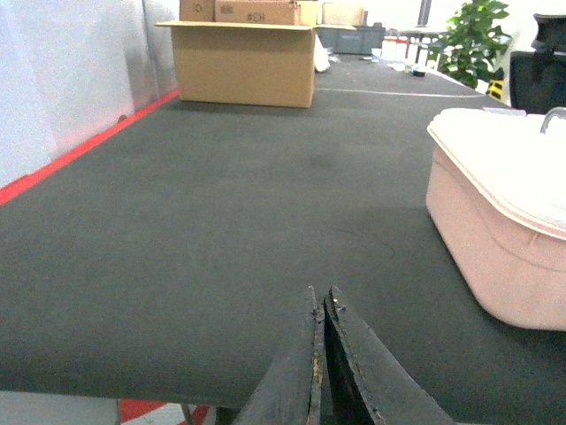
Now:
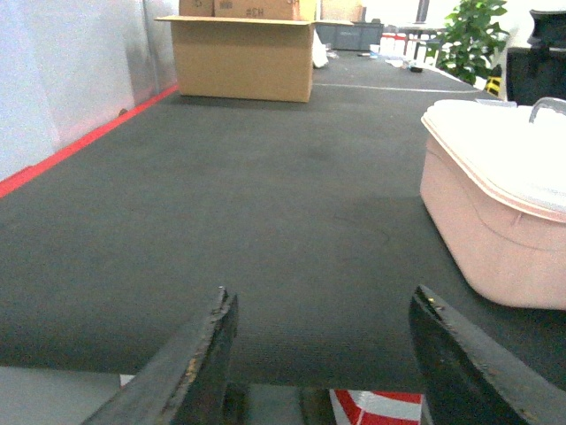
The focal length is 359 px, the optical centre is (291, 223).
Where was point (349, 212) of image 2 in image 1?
[353, 224]
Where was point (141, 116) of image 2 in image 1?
[141, 122]
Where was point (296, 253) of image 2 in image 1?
[298, 269]
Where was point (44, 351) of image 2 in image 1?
[33, 375]
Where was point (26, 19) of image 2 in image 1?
[23, 25]
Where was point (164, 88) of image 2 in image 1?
[165, 94]
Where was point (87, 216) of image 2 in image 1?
[82, 228]
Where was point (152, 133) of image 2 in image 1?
[151, 140]
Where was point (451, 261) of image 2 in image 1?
[459, 277]
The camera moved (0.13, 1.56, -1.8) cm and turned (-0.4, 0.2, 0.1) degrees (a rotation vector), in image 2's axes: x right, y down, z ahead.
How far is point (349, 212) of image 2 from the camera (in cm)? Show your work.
In image 1: (353, 224)
Lens distortion: small
Without the rotation = (353, 224) rotated by (0.4, -0.2, -0.1) degrees = (352, 221)
Parallax in y = 221 - 212 = 9 px, too small to triangulate
Depth ≈ 58.0 cm
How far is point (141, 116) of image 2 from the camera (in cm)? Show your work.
In image 1: (141, 122)
Lens distortion: small
Without the rotation = (141, 122) rotated by (0.4, -0.2, -0.1) degrees = (139, 119)
Parallax in y = 119 - 116 = 3 px, too small to triangulate
Depth ≈ 101.5 cm
